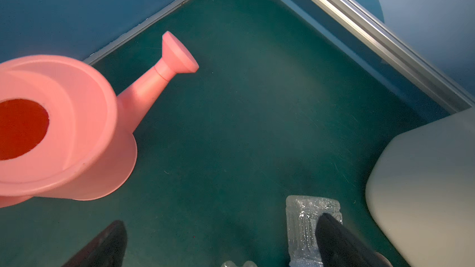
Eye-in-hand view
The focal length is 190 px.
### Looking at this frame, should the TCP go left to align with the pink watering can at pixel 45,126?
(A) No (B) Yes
B

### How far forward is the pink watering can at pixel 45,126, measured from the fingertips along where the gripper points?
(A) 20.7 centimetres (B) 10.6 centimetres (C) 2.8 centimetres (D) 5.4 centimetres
D

